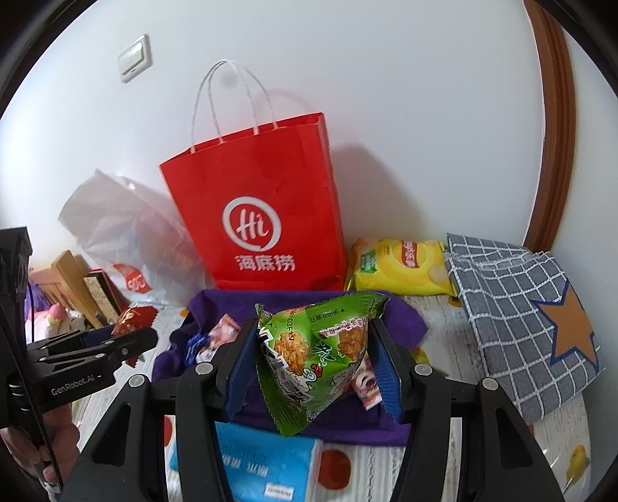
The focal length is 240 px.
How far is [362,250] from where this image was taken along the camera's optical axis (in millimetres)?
388

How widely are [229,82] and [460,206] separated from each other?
1.519ft

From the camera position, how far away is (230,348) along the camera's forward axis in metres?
0.086

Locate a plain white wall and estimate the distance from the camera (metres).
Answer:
[386,96], 0.288 metres

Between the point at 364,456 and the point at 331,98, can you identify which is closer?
the point at 364,456

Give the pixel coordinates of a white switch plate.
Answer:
(134,59)

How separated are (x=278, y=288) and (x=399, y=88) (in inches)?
14.74

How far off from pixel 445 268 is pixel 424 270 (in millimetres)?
39

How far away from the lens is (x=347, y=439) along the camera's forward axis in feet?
0.622

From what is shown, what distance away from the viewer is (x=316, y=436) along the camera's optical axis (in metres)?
0.196

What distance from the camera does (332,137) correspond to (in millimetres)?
341

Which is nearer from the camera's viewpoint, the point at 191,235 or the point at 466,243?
the point at 191,235

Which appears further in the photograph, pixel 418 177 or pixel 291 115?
pixel 418 177

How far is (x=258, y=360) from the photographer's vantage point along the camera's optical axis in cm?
10.2

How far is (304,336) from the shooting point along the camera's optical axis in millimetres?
90

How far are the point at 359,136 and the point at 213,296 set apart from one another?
0.367m

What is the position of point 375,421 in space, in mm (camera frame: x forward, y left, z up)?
(215, -68, -176)

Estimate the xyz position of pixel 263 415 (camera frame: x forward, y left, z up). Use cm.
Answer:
(24.4, 6.2, -18.7)

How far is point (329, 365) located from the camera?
0.274 ft
